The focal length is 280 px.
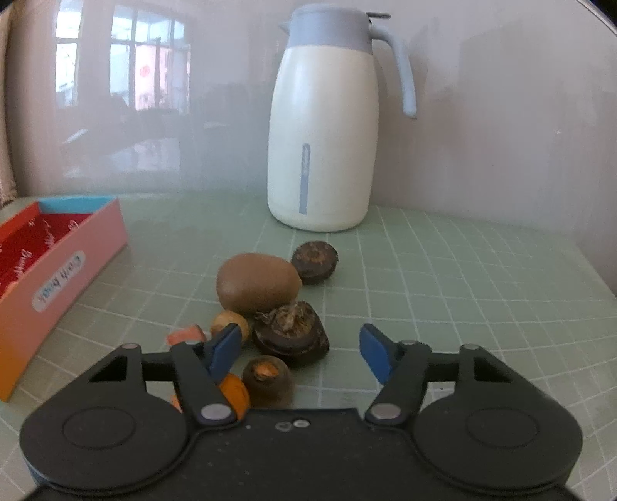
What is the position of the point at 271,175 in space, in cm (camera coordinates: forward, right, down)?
(32.7, -3.7, -10.4)

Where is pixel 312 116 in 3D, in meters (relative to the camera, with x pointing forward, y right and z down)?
(0.265, 0.010, -0.149)

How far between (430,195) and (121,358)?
445 mm

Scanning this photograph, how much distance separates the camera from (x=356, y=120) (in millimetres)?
269

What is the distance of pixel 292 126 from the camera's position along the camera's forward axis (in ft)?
0.908

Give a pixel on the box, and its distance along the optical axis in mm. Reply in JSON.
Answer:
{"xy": [58, 269], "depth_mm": 175}

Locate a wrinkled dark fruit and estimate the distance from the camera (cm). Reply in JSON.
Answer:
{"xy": [289, 331], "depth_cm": 16.7}

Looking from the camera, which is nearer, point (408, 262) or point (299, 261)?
point (299, 261)

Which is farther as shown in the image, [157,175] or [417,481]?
[157,175]

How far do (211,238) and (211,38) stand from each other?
1.022 feet

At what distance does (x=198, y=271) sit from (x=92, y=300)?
10.8cm

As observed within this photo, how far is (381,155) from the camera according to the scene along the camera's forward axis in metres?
0.390

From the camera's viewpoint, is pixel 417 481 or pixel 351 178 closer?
pixel 417 481

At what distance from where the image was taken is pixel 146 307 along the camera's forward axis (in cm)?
21.0

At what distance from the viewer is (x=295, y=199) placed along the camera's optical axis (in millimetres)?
311

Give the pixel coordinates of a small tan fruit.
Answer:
(227,316)

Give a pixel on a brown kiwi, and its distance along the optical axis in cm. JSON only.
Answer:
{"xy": [258, 287], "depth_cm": 18.5}

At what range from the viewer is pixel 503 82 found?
293 millimetres

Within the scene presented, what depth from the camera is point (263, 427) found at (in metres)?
0.053

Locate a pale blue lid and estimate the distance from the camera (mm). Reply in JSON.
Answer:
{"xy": [329, 27], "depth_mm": 218}

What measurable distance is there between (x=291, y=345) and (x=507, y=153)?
0.448 meters

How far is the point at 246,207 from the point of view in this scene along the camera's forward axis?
1.265 ft

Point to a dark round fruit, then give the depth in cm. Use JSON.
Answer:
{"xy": [314, 260], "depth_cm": 24.1}
